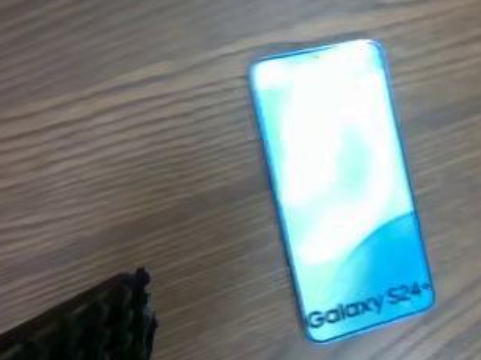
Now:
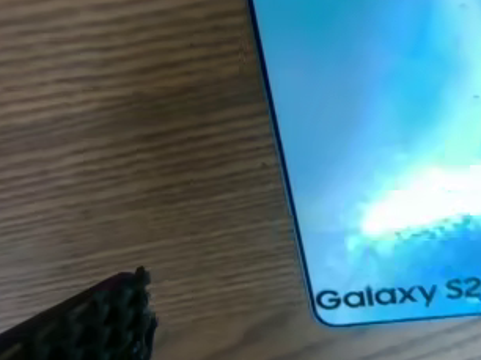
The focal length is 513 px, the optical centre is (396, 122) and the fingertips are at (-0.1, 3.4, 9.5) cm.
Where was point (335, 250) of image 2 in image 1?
[316, 280]
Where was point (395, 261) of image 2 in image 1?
[353, 281]
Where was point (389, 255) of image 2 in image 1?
[349, 277]
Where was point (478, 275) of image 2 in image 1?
[405, 283]
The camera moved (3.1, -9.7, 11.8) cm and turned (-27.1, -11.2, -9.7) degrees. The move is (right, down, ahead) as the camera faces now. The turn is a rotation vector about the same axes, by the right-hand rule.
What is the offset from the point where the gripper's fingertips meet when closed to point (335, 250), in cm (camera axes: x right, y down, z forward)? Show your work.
In image 1: (316, 280)
Lens distortion: small
Without the rotation = (316, 280) rotated by (27.1, 11.2, 9.7) degrees = (415, 25)
Shift in y = 25 - 250 = -225 px
Pixels from centre = 25 - 122 = -97 px
Depth = (focal length * move down - pixels from centre * move ahead) / shift = (513 * (-9.7) - (-97) * 11.8) / (-225) = (-4976.1 - (-1144.6)) / (-225) = -3831.5 / (-225) = 17.0 cm
Right of the camera = (x - centre x) * depth / focal length = (335 - 396) * 17.0 / 513 = -2.0 cm
Down from the camera = (y - centre y) * depth / focal length = (250 - 122) * 17.0 / 513 = 4.2 cm
Offset = (right, down, depth) - fingertips = (-2.0, 4.2, 17.0) - (-0.1, 3.4, 9.5) = (-1.9, 0.8, 7.5) cm
Would the fingertips close on that exact spot? no
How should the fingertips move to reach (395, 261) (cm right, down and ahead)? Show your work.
In image 1: (353, 281)
Lens distortion: small
Without the rotation = (353, 281) rotated by (27.1, 11.2, 9.7) degrees = (450, 32)
Shift in y = 32 - 261 = -229 px
Pixels from centre = 32 - 122 = -90 px
Depth = (focal length * move down - pixels from centre * move ahead) / shift = (513 * (-9.7) - (-90) * 11.8) / (-229) = (-4976.1 - (-1062)) / (-229) = -3914.1 / (-229) = 17.1 cm
Right of the camera = (x - centre x) * depth / focal length = (395 - 396) * 17.1 / 513 = 0.0 cm
Down from the camera = (y - centre y) * depth / focal length = (261 - 122) * 17.1 / 513 = 4.6 cm
Offset = (right, down, depth) - fingertips = (0.0, 4.6, 17.1) - (-0.1, 3.4, 9.5) = (0.1, 1.2, 7.6) cm
Would the fingertips close on that exact spot? no
